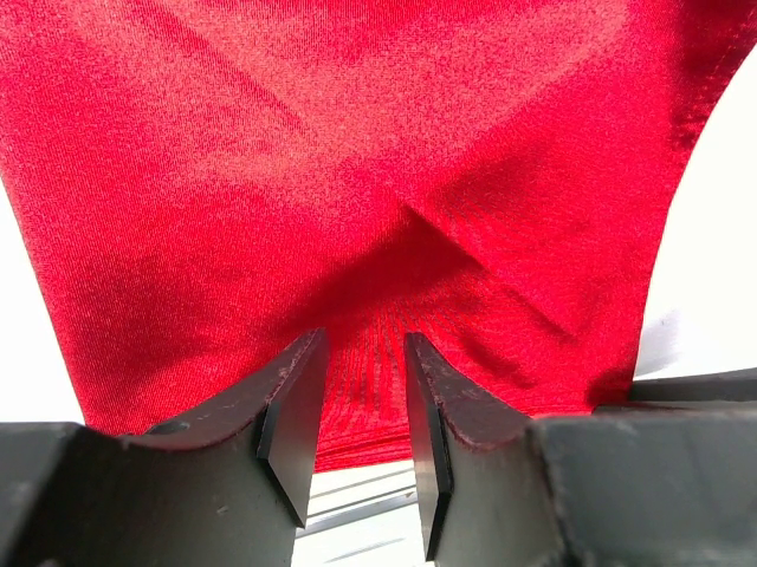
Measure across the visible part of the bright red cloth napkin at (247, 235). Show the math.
Real span ~ 24.1 cm
Opposite edges: (24, 235), (660, 235)
Span in the image = 660 - 24 = 636 px
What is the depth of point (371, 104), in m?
0.151
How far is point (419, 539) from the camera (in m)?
0.253
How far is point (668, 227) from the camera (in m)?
0.204
